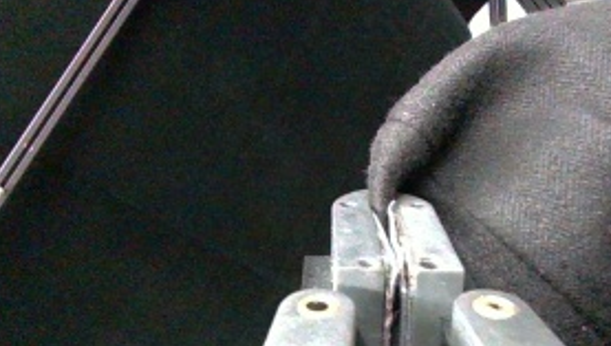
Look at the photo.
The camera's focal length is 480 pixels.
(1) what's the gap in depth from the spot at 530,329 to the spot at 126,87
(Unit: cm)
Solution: Approximately 102.6cm
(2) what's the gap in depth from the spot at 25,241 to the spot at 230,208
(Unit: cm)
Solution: Approximately 16.5cm
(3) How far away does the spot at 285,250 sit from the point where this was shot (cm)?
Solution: Approximately 131.6cm
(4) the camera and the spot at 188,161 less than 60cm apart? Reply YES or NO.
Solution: NO
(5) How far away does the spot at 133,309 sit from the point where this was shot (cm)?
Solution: Approximately 118.9cm
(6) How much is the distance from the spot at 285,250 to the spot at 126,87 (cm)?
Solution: Approximately 57.0cm
